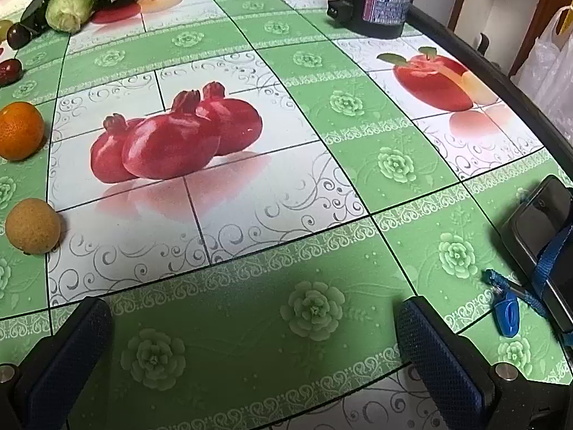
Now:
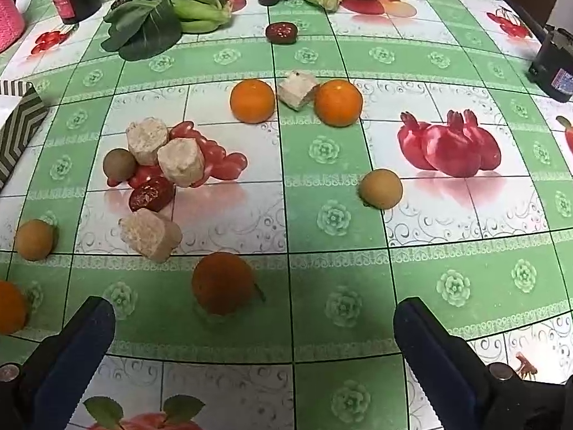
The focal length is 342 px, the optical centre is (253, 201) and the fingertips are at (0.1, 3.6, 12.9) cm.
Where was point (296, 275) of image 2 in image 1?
out of view
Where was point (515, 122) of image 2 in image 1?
[296, 77]
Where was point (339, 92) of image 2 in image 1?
[2, 120]
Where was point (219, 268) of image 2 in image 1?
out of view
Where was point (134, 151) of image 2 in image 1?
out of view
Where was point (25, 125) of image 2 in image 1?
out of view
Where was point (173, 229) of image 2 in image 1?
out of view
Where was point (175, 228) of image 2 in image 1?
out of view
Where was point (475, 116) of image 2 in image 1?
[222, 87]
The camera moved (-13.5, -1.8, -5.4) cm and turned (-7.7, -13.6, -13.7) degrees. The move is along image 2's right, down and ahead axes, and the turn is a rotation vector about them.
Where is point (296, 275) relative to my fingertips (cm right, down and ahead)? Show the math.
In image 1: out of view, so can't triangulate
Depth: about 18.2 cm
Right of the camera = (x - centre x) * depth / focal length = (296 - 253) * 18.2 / 342 = 2.3 cm
Down from the camera = (y - centre y) * depth / focal length = (275 - 201) * 18.2 / 342 = 3.9 cm
Offset = (right, down, depth) - fingertips = (2.3, 3.9, 18.2) - (0.1, 3.6, 12.9) = (2.2, 0.3, 5.3) cm
Between the fingers? no
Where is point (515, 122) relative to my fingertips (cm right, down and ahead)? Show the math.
In image 1: (296, 77)
Lens distortion: too large to triangulate
Depth: about 22.3 cm
Right of the camera: about 22.3 cm
Down from the camera: about -6.7 cm
Offset = (right, down, depth) - fingertips = (22.3, -6.7, 22.3) - (0.1, 3.6, 12.9) = (22.2, -10.3, 9.4) cm
Between the fingers? no
